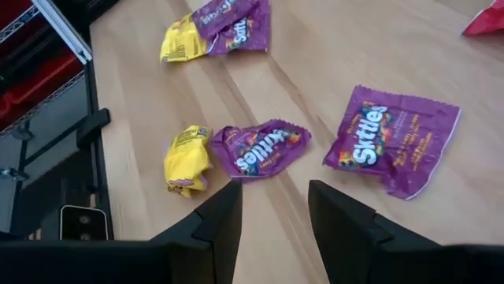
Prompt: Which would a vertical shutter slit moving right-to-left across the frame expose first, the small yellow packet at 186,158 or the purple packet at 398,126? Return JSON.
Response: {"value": "the purple packet"}

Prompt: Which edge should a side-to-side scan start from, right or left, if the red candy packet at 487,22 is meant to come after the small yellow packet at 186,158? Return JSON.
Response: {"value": "left"}

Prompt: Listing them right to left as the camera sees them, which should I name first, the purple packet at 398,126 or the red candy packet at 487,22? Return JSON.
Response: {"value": "the red candy packet"}

